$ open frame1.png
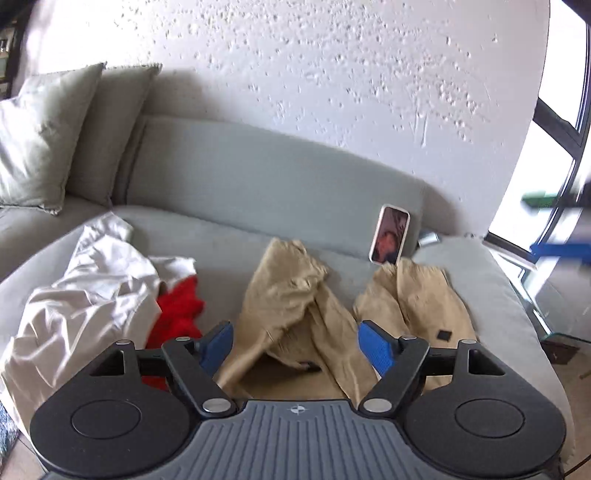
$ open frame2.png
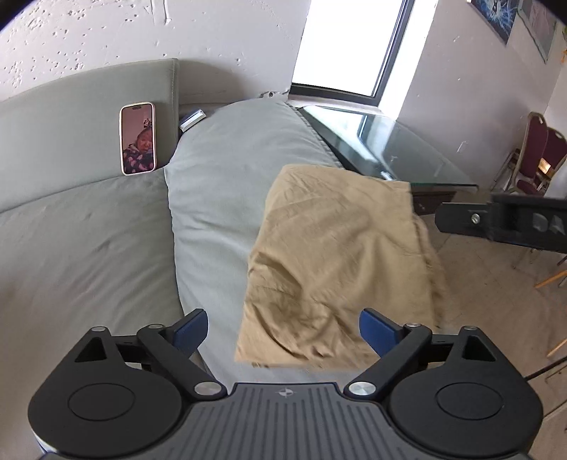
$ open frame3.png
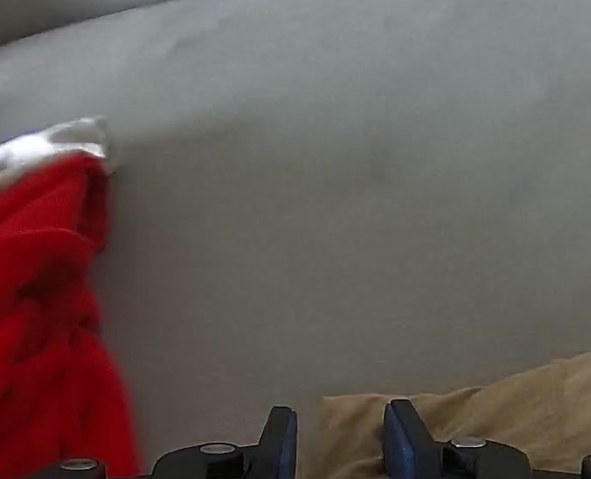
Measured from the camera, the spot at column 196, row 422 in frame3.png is twenty centimetres away.
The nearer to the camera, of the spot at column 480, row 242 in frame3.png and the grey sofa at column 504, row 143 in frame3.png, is the spot at column 480, row 242 in frame3.png.
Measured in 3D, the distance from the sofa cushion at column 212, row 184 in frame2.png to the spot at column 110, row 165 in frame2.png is twenty-nine centimetres.
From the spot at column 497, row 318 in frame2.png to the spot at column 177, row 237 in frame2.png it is one hundred thirty-six centimetres.
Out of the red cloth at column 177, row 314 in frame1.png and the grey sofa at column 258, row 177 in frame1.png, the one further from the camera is the grey sofa.
